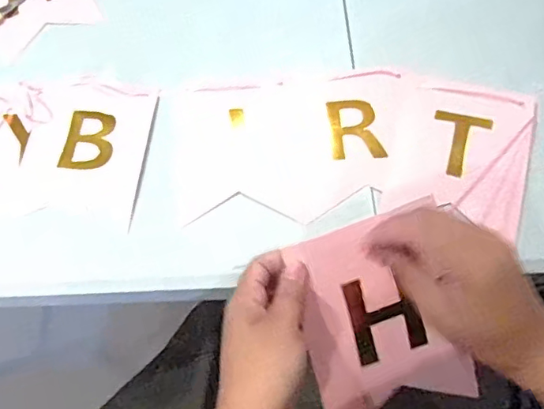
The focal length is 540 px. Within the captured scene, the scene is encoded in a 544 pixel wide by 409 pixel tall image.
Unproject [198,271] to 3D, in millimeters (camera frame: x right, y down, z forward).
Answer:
(-66, 60, 489)

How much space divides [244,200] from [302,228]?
6.0 centimetres

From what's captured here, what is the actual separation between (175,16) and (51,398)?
0.887 metres

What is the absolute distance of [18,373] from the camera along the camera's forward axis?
3.734ft

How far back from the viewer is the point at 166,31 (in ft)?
1.932

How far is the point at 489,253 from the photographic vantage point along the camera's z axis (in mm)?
308

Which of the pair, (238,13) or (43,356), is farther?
(43,356)

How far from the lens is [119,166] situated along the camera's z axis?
51.9 cm

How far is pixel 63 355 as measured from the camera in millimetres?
1137

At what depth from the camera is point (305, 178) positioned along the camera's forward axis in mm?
517

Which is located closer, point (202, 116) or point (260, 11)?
point (202, 116)

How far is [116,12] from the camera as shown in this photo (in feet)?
1.972

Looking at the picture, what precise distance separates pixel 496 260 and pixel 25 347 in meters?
1.096

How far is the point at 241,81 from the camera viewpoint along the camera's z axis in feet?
1.846

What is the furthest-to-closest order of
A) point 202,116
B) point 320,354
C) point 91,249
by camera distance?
point 202,116, point 91,249, point 320,354

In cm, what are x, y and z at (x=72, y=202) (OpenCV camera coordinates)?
(-19.1, -0.2, 51.0)

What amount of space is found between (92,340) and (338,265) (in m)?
0.889

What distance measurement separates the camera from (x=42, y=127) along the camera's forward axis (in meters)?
0.539

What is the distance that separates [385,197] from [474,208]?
7.8 centimetres

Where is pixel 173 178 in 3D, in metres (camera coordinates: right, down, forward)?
(-0.095, -0.025, 0.516)

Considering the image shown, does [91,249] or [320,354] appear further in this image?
[91,249]

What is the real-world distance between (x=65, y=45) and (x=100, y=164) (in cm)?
15.8

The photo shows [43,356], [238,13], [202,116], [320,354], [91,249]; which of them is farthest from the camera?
[43,356]
